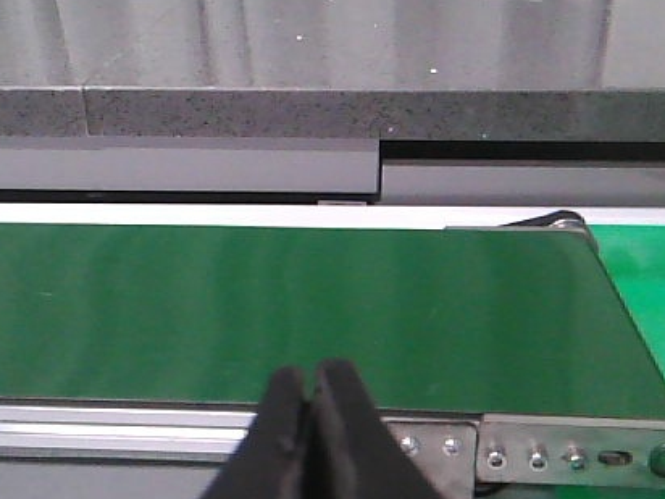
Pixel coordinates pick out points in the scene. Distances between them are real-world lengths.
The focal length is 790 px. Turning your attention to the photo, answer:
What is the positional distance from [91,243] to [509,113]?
0.316m

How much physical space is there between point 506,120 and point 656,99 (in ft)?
0.338

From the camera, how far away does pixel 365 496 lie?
0.080 meters

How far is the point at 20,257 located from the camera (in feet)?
1.316

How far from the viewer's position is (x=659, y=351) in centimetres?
45.1

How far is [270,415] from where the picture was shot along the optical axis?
97 mm

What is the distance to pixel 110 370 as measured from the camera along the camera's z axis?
0.319 meters

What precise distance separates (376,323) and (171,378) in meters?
0.091

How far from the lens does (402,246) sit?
16.17 inches

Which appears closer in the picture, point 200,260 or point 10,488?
point 10,488

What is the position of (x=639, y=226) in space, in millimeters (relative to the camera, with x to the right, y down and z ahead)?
(195, -15, 514)

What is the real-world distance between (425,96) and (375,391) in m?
0.315

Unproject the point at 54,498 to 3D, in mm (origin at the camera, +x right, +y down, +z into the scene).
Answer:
(-123, 109, 355)

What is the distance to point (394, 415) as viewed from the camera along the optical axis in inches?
11.77

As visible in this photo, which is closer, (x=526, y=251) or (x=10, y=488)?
(x=10, y=488)

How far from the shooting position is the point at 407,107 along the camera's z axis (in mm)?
577

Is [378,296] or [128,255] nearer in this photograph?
[378,296]

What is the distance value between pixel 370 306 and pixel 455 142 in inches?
11.38

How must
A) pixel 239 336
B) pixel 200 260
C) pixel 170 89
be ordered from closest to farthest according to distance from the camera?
1. pixel 239 336
2. pixel 200 260
3. pixel 170 89

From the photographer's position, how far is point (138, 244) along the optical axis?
0.412 meters

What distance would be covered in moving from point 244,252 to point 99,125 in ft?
0.803

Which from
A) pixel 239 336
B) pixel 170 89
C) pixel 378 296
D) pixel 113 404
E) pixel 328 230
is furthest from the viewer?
pixel 170 89

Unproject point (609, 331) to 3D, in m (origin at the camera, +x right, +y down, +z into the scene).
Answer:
(0.117, 0.034, 0.344)
